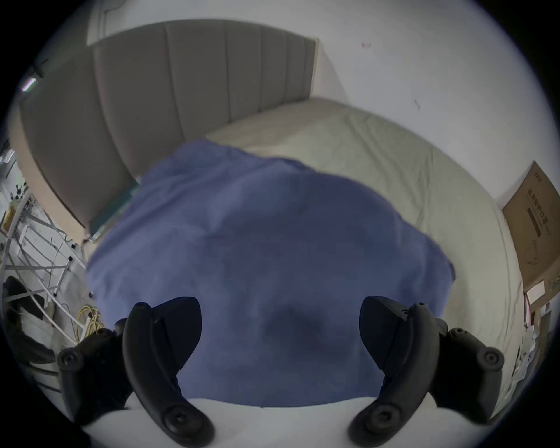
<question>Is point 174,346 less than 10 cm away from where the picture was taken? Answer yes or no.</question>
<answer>Yes.</answer>
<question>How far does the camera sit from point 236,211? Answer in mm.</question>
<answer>256 mm.</answer>
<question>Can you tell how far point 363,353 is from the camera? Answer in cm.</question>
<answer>14.0 cm.</answer>
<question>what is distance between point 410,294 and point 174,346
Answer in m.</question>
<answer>0.280 m.</answer>
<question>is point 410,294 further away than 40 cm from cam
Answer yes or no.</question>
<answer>No.</answer>
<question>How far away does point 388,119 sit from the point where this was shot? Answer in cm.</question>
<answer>66.4 cm.</answer>
